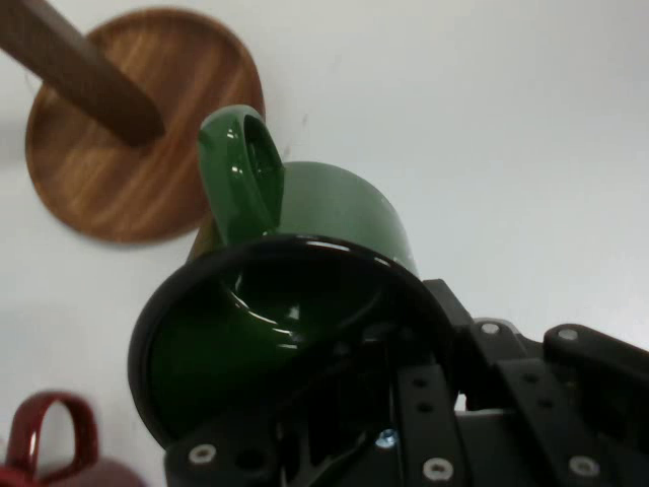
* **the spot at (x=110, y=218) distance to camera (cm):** 35
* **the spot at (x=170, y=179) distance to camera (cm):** 34
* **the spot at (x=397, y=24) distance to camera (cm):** 35
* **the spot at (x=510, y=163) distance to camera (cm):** 32
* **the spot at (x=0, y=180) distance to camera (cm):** 37
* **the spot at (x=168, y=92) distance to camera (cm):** 35
